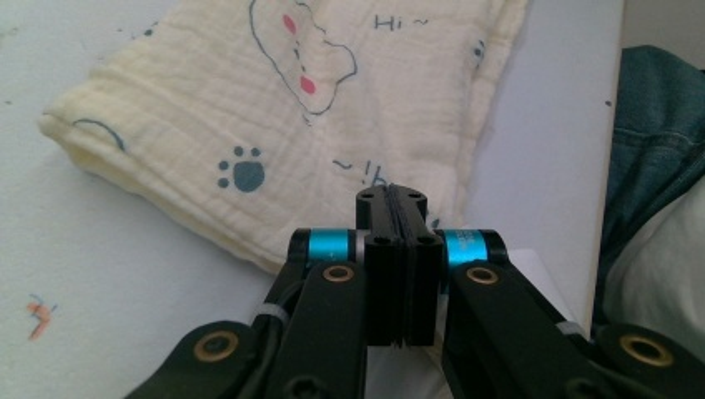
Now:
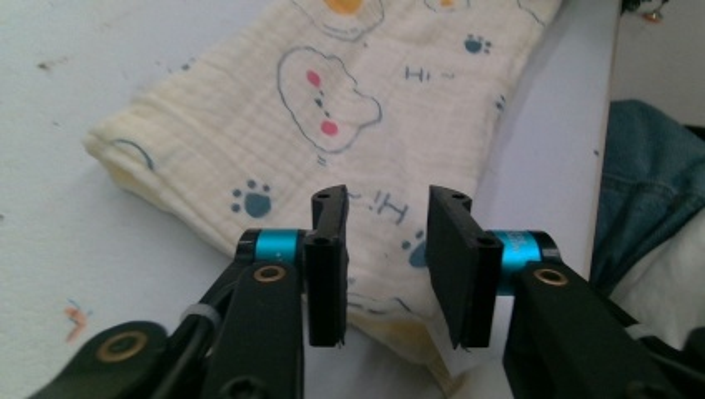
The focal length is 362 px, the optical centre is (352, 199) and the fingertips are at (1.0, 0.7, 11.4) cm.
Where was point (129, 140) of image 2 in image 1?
[94, 120]
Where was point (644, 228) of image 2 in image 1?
[657, 183]
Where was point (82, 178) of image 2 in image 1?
[40, 161]
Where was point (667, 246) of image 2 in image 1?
[681, 202]
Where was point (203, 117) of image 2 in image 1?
[174, 84]
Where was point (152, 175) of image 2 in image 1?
[124, 157]
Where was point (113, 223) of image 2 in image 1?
[77, 209]
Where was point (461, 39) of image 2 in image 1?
out of view
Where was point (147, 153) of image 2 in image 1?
[116, 133]
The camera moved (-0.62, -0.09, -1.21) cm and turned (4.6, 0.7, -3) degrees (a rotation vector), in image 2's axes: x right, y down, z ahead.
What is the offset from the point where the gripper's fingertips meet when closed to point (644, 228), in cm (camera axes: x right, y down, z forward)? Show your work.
Match in image 1: (657, 183)
Lens distortion: small
Corrected for the turn = (657, 183) rotated by (-4.6, -0.7, 3) degrees = (650, 228)
Shift in x = 650 - 644 = 6 px, too small to triangulate
Depth ~ 26.1 cm
Right of the camera ~ 21.3 cm
Down from the camera ~ 2.1 cm
From the fingertips = (right, down, depth) - fingertips = (21.3, 2.1, 26.1) - (1.0, 0.7, 11.4) = (20.3, 1.4, 14.7) cm
If I closed now, would that point be between the fingertips? no
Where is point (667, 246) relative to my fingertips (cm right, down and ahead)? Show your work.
Match in image 1: (681, 202)
Lens distortion: small
Corrected for the turn = (681, 202) rotated by (-4.6, -0.7, 3) degrees = (674, 248)
Shift in x = 674 - 667 = 7 px, too small to triangulate
Depth ~ 24.2 cm
Right of the camera ~ 21.3 cm
Down from the camera ~ 3.2 cm
From the fingertips = (right, down, depth) - fingertips = (21.3, 3.2, 24.2) - (1.0, 0.7, 11.4) = (20.3, 2.5, 12.8) cm
If I closed now, would that point be between the fingertips? no
